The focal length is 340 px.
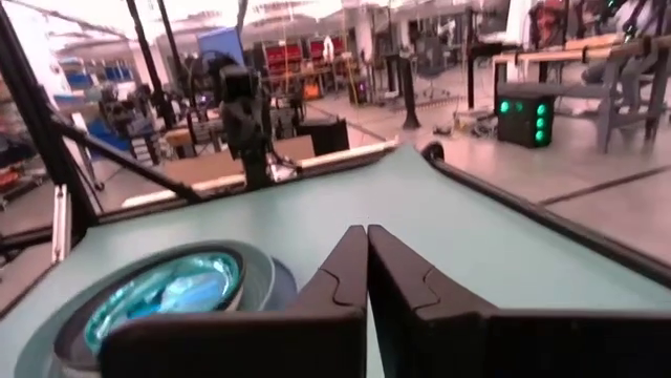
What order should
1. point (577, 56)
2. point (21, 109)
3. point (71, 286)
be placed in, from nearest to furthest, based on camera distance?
point (71, 286) < point (21, 109) < point (577, 56)

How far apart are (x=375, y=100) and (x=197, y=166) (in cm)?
390.5

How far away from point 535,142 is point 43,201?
4.91 m

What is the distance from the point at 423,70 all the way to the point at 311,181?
15.045ft

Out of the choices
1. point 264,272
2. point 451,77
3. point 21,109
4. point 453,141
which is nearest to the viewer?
point 264,272

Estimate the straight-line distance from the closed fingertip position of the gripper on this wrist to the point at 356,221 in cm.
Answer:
46.6

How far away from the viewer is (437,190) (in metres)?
0.63

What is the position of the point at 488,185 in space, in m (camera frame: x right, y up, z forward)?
(0.266, 0.009, 0.595)

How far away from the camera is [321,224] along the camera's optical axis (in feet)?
1.90

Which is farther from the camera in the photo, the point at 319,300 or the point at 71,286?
the point at 71,286

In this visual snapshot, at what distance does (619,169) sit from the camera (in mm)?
2765

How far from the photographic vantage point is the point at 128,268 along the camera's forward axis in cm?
43.7

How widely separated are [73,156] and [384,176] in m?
0.63

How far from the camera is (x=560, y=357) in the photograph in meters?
0.04

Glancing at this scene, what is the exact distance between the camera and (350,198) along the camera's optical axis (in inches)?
25.90

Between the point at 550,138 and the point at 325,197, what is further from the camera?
the point at 550,138

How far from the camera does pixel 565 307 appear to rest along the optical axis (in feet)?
1.12

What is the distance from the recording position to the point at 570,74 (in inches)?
150.02

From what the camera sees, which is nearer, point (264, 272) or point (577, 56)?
point (264, 272)

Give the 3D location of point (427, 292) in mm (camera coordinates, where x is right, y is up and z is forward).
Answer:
(18, -20, 66)

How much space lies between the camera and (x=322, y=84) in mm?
4852

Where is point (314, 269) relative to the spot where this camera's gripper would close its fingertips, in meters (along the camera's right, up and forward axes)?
(-0.040, -0.088, 0.354)

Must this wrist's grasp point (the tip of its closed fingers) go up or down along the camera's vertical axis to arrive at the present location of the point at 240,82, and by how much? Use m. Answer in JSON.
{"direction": "up", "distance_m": 0.195}

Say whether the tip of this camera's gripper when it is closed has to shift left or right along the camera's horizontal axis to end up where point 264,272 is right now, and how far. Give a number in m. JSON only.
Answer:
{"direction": "left", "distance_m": 0.094}

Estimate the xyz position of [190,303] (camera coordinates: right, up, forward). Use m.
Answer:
(-0.161, -0.125, 0.375)

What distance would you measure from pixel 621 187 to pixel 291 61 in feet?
12.79

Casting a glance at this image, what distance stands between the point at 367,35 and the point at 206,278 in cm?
484.3
